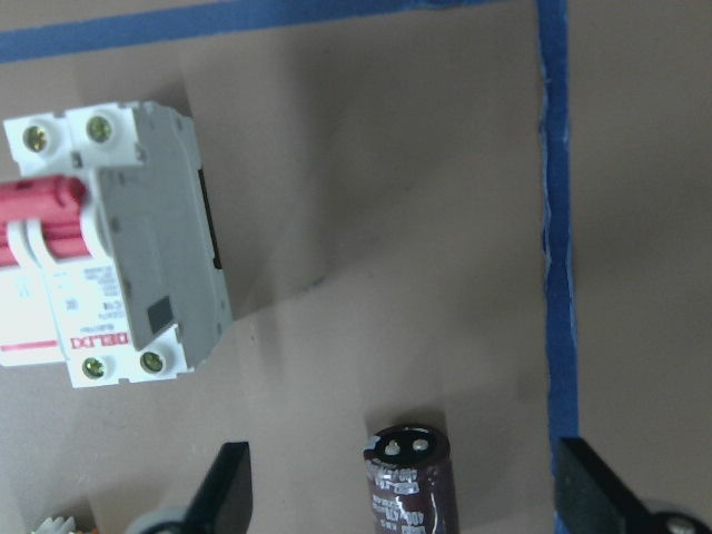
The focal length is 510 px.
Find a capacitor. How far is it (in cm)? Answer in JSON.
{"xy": [408, 466], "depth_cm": 16.9}
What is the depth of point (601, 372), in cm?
18.4
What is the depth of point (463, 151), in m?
0.170
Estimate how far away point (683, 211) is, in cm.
17.0
